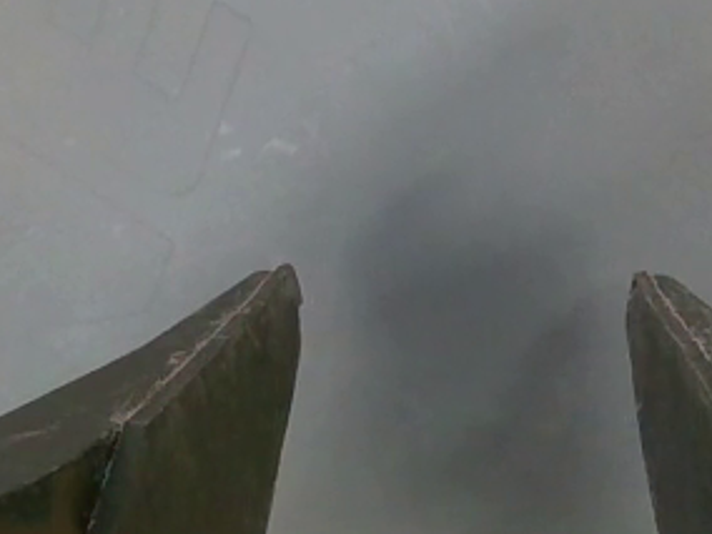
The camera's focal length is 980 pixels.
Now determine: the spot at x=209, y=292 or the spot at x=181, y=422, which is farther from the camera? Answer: the spot at x=209, y=292
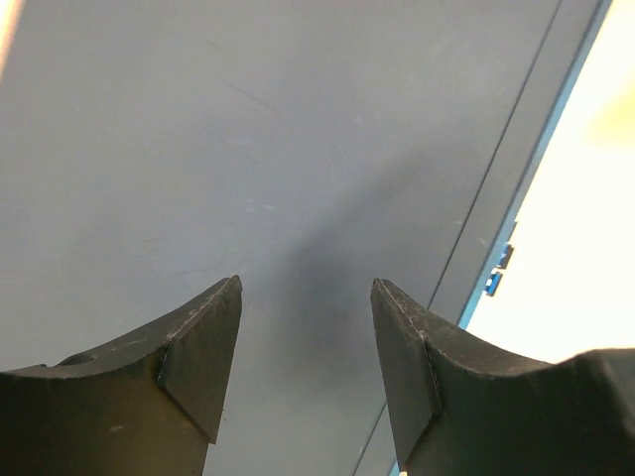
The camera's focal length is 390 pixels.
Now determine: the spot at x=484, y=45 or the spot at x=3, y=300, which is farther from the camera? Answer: the spot at x=3, y=300
